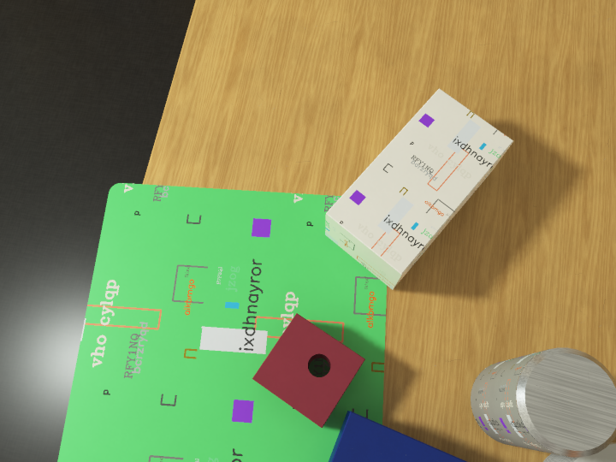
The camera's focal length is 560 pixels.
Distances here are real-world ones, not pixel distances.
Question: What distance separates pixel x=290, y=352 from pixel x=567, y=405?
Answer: 20.0 centimetres

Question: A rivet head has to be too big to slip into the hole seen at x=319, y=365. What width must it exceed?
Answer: 1.8 centimetres

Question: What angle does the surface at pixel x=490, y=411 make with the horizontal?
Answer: 90°

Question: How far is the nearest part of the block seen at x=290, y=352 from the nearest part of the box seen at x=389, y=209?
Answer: 6.7 centimetres

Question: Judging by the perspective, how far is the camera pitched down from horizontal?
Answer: 73°

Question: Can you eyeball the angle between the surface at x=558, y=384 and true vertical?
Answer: 90°

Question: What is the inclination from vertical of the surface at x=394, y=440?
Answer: 90°

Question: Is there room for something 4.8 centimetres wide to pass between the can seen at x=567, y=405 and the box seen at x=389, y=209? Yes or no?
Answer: yes

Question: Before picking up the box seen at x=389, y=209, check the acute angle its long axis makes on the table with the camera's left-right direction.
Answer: 49°

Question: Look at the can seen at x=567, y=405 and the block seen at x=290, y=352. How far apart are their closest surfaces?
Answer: 9.2 centimetres

